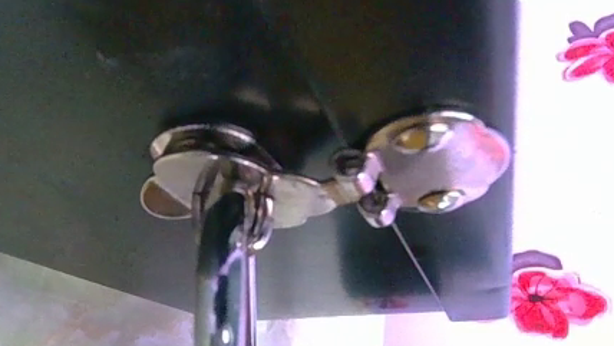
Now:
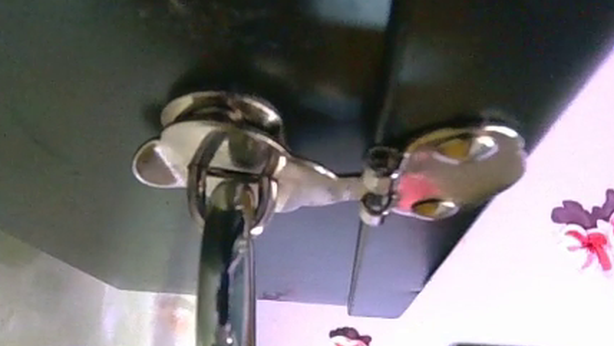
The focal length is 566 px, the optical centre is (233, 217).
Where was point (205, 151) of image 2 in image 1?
moved
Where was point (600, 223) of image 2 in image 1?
out of view
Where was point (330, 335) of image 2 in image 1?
out of view
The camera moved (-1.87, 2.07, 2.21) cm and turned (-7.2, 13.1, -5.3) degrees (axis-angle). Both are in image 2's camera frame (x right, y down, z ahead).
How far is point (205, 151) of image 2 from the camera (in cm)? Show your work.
In image 1: it moved, so can't triangulate
Depth ≈ 7.0 cm
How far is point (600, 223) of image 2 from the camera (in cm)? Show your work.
In image 1: out of view, so can't triangulate
Depth ≈ 56.0 cm
